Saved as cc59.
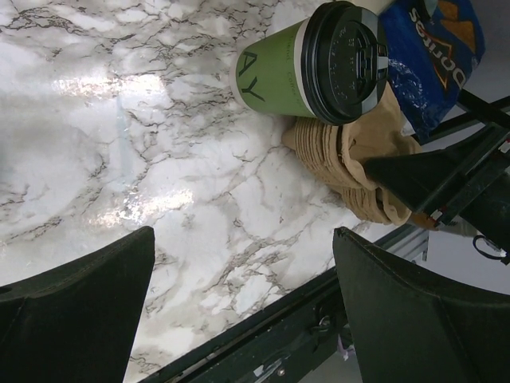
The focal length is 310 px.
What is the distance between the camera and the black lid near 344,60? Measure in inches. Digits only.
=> 8.9
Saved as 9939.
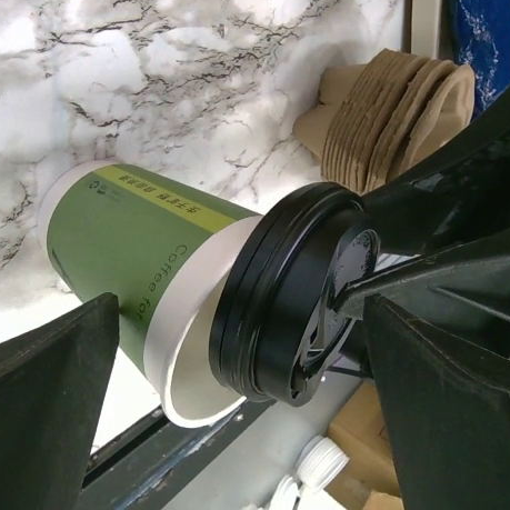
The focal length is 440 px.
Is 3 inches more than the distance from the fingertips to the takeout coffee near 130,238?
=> Yes.
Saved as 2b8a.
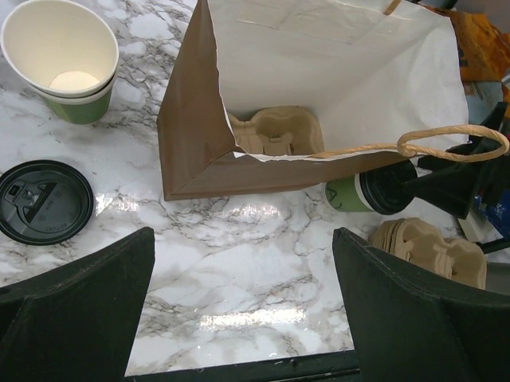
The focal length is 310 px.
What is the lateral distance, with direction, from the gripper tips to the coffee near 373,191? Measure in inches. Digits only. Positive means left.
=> -6.1
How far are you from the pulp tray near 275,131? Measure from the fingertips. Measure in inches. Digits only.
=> 12.4
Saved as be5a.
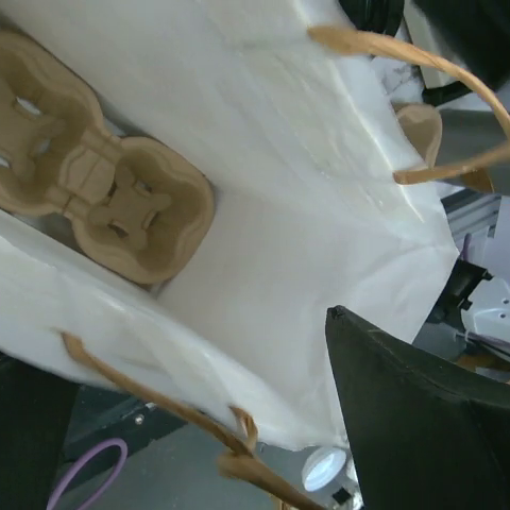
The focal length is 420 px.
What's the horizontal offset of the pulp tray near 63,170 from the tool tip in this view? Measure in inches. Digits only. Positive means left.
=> 4.5
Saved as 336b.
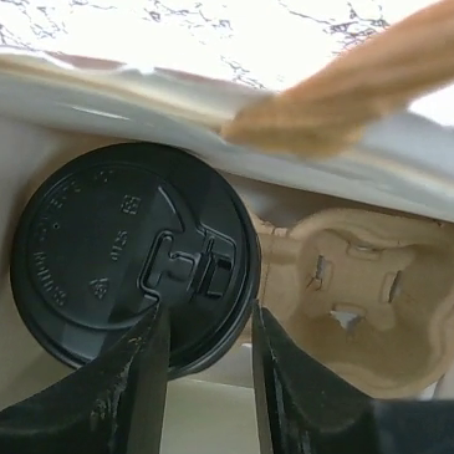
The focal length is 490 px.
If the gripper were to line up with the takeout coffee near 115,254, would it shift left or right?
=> left
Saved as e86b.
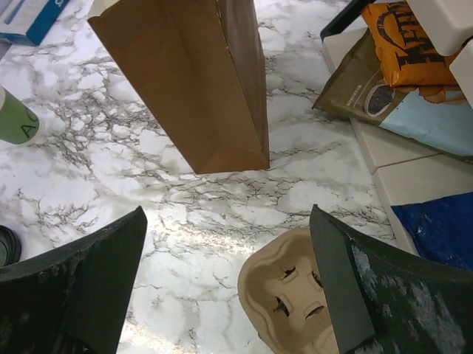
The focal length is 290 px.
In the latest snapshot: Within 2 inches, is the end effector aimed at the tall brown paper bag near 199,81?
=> Yes.
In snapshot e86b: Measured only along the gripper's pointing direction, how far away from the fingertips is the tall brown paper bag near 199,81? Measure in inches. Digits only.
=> 6.6
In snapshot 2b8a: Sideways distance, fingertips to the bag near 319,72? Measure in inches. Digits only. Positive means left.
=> -2.9
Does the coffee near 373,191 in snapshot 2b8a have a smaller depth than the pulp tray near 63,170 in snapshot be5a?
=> No.
